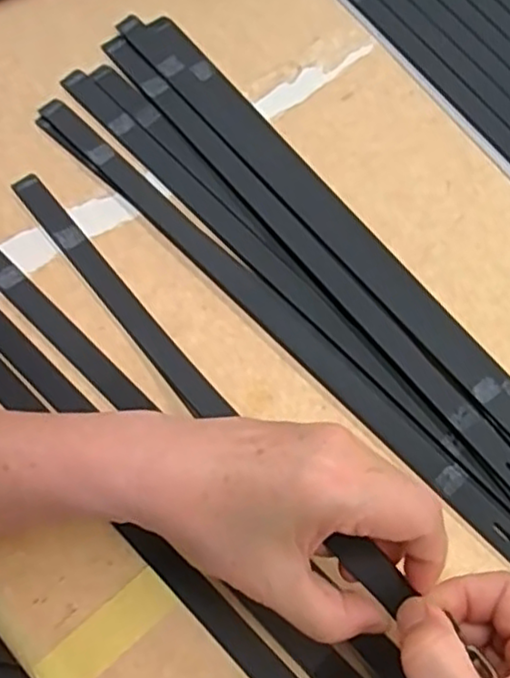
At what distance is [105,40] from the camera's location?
1.543ft

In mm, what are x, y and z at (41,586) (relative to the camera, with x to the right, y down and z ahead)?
(-104, 123, 341)

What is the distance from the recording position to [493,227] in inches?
16.30

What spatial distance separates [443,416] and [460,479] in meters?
0.035

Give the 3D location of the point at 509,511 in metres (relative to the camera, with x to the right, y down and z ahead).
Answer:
(0.133, 0.091, 0.342)

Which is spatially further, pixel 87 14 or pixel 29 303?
pixel 87 14

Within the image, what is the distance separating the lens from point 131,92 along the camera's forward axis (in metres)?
0.447

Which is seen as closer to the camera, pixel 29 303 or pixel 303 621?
pixel 303 621

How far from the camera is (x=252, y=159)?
1.416ft

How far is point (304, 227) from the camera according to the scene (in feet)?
1.353

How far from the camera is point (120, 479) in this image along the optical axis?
11.07 inches

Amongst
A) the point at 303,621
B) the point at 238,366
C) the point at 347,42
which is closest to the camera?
the point at 303,621

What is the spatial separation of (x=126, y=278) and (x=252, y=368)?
0.089 m

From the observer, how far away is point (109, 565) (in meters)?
0.345

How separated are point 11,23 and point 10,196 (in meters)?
0.130

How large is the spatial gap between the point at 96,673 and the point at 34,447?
11.7cm

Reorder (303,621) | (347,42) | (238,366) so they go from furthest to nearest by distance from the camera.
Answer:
(347,42)
(238,366)
(303,621)

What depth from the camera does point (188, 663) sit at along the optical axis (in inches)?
12.80

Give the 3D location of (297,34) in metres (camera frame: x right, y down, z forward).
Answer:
(0.031, -0.200, 0.469)

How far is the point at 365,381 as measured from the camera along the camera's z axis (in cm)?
37.7

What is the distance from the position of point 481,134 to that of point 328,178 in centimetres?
10.7

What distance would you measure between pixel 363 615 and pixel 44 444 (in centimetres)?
15.2
